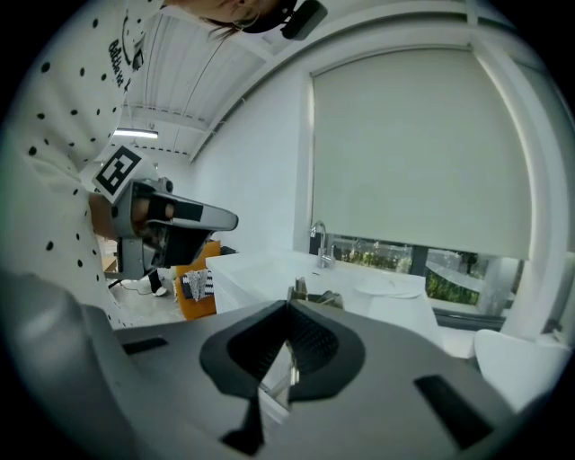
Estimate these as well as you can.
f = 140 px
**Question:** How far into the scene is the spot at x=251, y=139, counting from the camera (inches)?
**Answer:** Somewhere near 48.0 in.

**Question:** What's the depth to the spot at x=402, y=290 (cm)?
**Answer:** Roughly 39.5 cm from the viewpoint.

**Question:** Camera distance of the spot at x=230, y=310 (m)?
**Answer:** The camera is 0.596 m from the spot at x=230, y=310.

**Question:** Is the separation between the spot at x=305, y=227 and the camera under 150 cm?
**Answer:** yes

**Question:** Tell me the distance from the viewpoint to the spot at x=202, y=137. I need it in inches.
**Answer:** It's 83.5 in away.

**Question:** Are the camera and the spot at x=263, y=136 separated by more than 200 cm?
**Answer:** no

